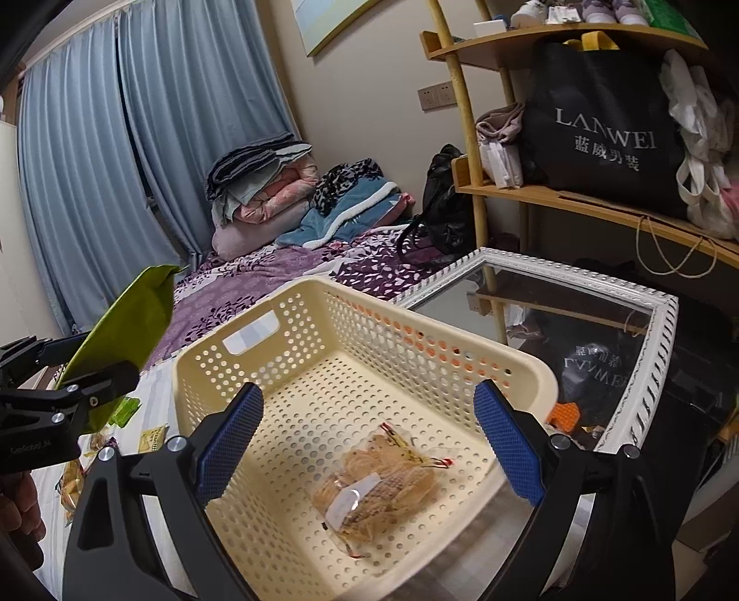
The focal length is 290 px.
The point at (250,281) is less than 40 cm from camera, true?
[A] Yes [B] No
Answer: [B]
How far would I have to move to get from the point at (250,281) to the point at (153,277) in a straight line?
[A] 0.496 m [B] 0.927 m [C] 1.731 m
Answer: [B]
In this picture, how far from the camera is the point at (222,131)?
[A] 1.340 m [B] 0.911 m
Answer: [A]
